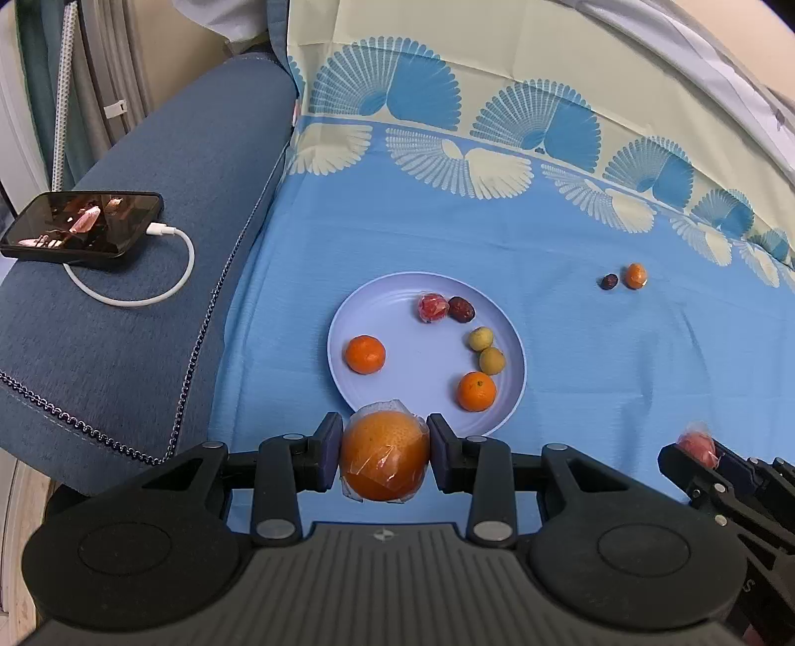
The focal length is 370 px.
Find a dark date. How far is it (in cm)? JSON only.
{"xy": [461, 309], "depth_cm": 39.5}
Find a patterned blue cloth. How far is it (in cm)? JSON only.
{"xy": [571, 348], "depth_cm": 40.6}
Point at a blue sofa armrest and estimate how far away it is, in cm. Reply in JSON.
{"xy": [169, 211], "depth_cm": 26.7}
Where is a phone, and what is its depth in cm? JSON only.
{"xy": [82, 229], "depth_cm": 20.5}
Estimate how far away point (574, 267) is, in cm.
48.9
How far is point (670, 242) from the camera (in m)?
0.568
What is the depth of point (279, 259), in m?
0.427
